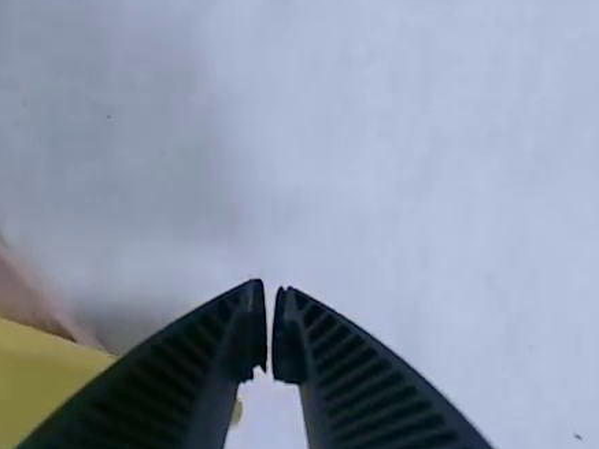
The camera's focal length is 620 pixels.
Determine whether the surface at (343, 388) or the surface at (174, 144) is closer to the camera.
surface at (343, 388)

Is the camera closer to the surface at (295, 148) than to the surface at (136, 442)? Return a boolean.
false

The surface at (261, 259) from the surface at (358, 97), distance (cm)? Just the number.
4.3

Say whether the surface at (104, 132) is located less than 10 centimeters from the camera that shot this. Return a boolean.
false

How far away from the viewer does the surface at (261, 259) sit (cm)? Just the number.
14.1

